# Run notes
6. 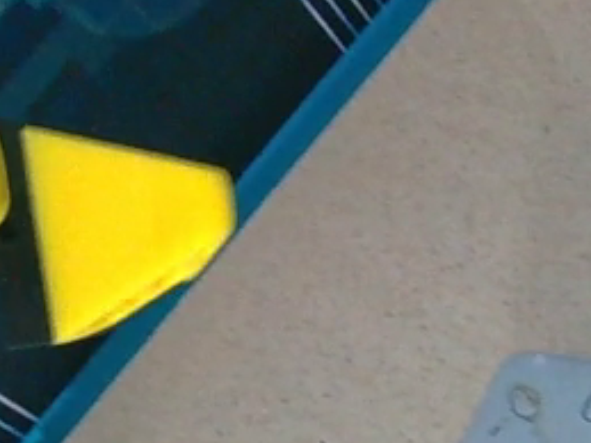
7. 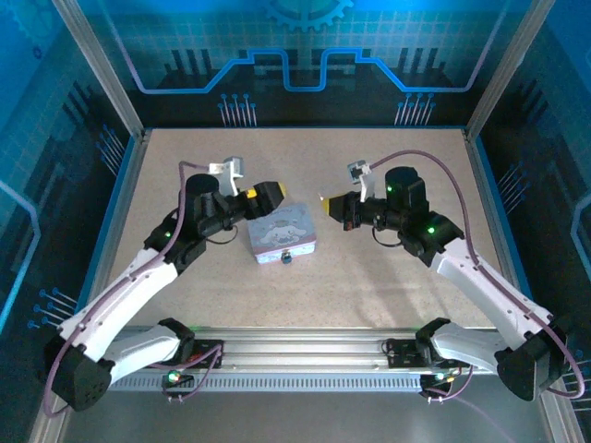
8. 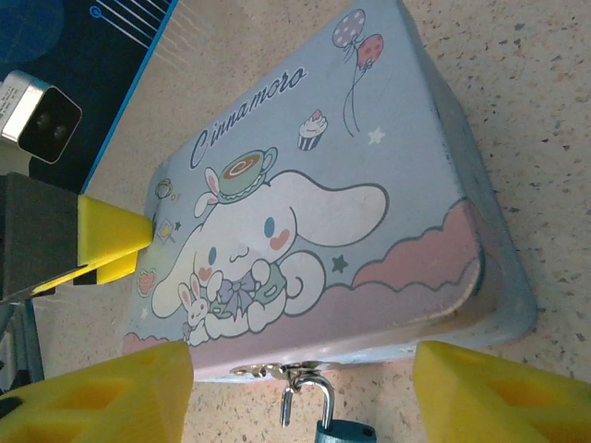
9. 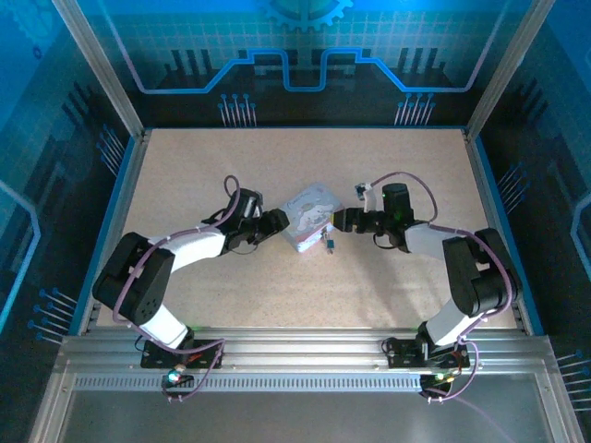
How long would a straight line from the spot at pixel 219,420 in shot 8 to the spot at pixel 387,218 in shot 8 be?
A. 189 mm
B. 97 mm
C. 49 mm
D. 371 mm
A
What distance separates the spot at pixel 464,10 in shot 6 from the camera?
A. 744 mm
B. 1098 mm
A
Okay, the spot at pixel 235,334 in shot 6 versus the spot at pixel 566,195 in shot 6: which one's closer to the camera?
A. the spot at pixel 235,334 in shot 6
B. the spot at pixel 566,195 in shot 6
B
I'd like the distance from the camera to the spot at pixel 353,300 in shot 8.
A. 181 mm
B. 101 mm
B
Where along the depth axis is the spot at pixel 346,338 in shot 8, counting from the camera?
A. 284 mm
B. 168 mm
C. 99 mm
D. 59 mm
C
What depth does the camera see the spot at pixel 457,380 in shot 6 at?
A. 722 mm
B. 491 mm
B
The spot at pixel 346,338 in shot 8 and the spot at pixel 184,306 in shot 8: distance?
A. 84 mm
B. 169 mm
A
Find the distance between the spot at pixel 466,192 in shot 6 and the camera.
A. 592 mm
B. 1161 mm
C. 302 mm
A
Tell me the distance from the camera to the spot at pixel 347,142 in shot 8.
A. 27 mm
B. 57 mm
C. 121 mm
C
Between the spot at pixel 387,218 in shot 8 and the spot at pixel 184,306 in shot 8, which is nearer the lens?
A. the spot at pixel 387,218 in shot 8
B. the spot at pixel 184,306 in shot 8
A
